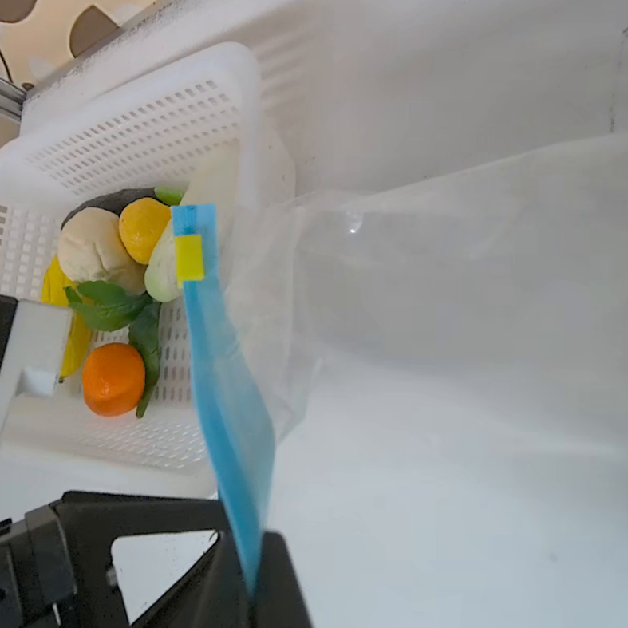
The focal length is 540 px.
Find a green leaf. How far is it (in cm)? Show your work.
Location: (107, 307)
Edges: (65, 293), (136, 318)
Size in pixels = √((136 − 65)² + (318 − 293)²) = 75 px
True size ≈ 6.8 cm
Distance = focal length × true size / size in pixels = 540 × 6.8 / 75 = 49.0 cm
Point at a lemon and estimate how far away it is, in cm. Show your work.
Location: (144, 218)
Edges: (127, 252), (154, 198)
Size in pixels = √((154 − 127)² + (252 − 198)²) = 60 px
True size ≈ 4.9 cm
Distance = focal length × true size / size in pixels = 540 × 4.9 / 60 = 44.1 cm
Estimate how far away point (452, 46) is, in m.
0.364
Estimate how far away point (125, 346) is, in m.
0.458
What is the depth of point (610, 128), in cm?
29.4
